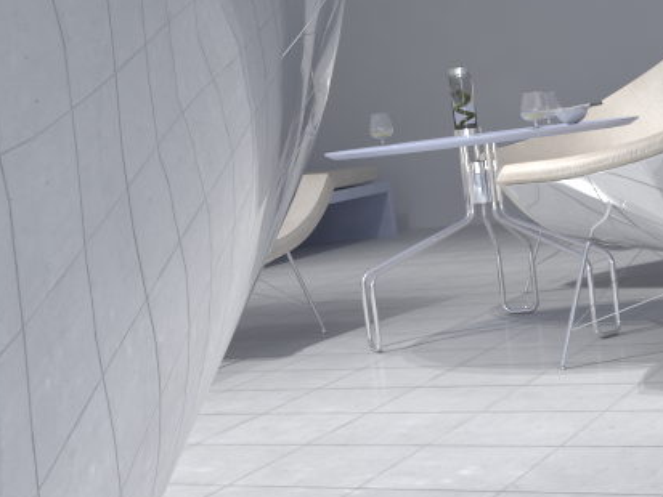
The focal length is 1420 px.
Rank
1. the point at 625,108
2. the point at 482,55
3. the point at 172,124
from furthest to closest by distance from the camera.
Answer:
1. the point at 482,55
2. the point at 625,108
3. the point at 172,124

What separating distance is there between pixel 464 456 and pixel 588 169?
755mm

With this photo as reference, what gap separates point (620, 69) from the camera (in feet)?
24.7

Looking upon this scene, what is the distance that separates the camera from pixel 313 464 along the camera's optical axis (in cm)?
258

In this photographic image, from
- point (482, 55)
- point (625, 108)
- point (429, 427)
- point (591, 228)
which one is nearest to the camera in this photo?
point (429, 427)

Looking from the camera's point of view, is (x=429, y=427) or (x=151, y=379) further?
(x=429, y=427)

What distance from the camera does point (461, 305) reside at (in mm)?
4545

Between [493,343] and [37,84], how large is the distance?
3485 millimetres

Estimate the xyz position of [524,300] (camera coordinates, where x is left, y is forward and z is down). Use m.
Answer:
(-0.59, 4.49, 0.16)

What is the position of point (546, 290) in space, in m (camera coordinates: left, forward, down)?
(-0.69, 4.66, 0.13)

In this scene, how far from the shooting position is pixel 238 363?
3.86 m

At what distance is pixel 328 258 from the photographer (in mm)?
6812

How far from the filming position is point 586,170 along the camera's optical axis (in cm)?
298

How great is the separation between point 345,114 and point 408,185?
1.83ft

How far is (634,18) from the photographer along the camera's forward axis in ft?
24.5

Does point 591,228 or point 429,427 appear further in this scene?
point 591,228

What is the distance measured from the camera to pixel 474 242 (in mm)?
6756

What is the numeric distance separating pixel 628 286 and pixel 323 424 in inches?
74.7

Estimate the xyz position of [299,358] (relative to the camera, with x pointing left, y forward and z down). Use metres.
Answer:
(0.09, 3.83, 0.29)

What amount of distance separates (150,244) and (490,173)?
3.48 m

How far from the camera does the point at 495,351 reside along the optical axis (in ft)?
11.8

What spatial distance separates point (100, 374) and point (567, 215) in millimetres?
2854

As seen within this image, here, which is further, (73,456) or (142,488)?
(142,488)
